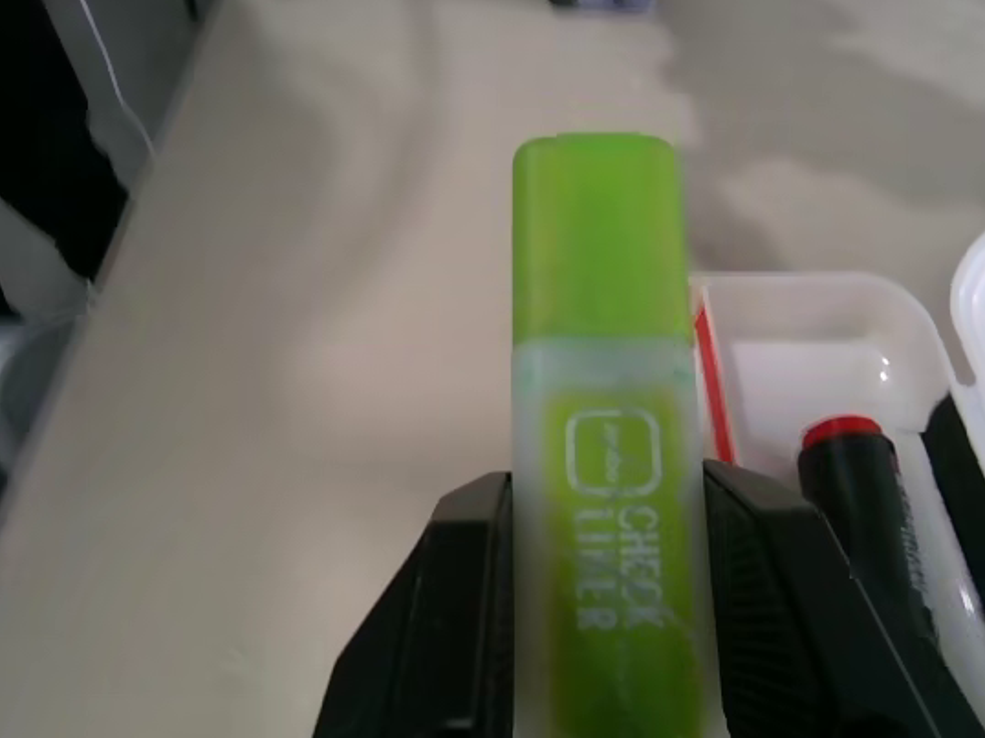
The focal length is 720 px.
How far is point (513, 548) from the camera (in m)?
0.09
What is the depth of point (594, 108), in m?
0.22
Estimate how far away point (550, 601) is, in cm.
8.2
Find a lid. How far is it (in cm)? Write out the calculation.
Pixel: (599, 244)
Edges: (514, 238), (684, 236)
Span in pixels = √((684 - 514)² + (238 - 236)²) = 170 px
Actual span ≈ 2.4 cm
Distance from the camera = focal length × actual span / span in pixels = 720 × 2.4 / 170 = 10.2 cm
